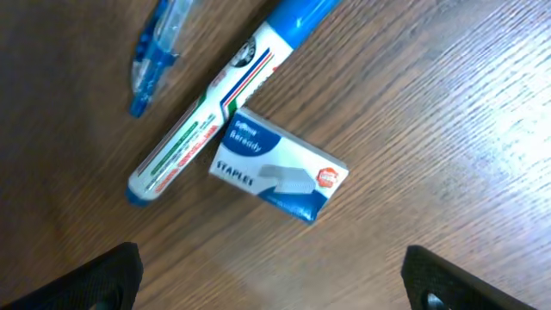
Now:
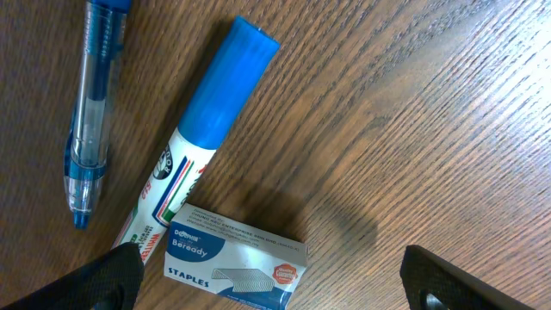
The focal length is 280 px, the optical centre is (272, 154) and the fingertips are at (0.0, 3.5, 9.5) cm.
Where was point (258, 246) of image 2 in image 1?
[309, 148]
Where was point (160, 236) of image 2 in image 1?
[217, 129]
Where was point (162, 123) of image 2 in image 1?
[241, 25]
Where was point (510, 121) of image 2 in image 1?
[535, 71]
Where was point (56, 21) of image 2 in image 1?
out of view
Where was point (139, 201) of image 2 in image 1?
[209, 89]
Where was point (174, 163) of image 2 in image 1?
[256, 52]
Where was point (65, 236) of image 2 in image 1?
[110, 128]
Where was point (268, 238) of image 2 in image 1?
[313, 147]
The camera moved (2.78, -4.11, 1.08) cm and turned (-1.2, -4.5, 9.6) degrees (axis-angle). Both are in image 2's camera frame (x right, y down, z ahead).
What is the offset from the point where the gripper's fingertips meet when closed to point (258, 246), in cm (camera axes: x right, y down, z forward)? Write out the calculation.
Same point in image 1: (309, 148)
Lens distortion: small
Without the rotation = (309, 148) rotated by (1.2, 4.5, -9.6) degrees = (330, 134)
Shift in y = 134 - 246 = -112 px
Pixels from centre = 134 - 154 = -20 px
Depth = (focal length * move down - pixels from centre * move ahead) / shift = (280 * (-4.11) - (-20) * 1.08) / (-112) = (-1150.8 - (-21.6)) / (-112) = -1129.2 / (-112) = 10.1 cm
Right of the camera = (x - centre x) * depth / focal length = (258 - 272) * 10.1 / 280 = -0.5 cm
Down from the camera = (y - centre y) * depth / focal length = (246 - 154) * 10.1 / 280 = 3.3 cm
From the fingertips = (right, down, depth) - fingertips = (-0.5, 3.3, 10.1) - (0.0, 3.5, 9.5) = (-0.5, -0.2, 0.6) cm
Between the fingers? maybe
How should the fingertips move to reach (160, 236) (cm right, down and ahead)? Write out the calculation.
Same point in image 1: (217, 129)
Lens distortion: small
Without the rotation = (217, 129) rotated by (1.2, 4.5, -9.6) degrees = (236, 131)
Shift in y = 131 - 236 = -105 px
Pixels from centre = 131 - 154 = -23 px
Depth = (focal length * move down - pixels from centre * move ahead) / shift = (280 * (-4.11) - (-23) * 1.08) / (-105) = (-1150.8 - (-24.84)) / (-105) = -1125.96 / (-105) = 10.7 cm
Right of the camera = (x - centre x) * depth / focal length = (160 - 272) * 10.7 / 280 = -4.3 cm
Down from the camera = (y - centre y) * depth / focal length = (236 - 154) * 10.7 / 280 = 3.1 cm
From the fingertips = (right, down, depth) - fingertips = (-4.3, 3.1, 10.7) - (0.0, 3.5, 9.5) = (-4.3, -0.4, 1.2) cm
Between the fingers? maybe
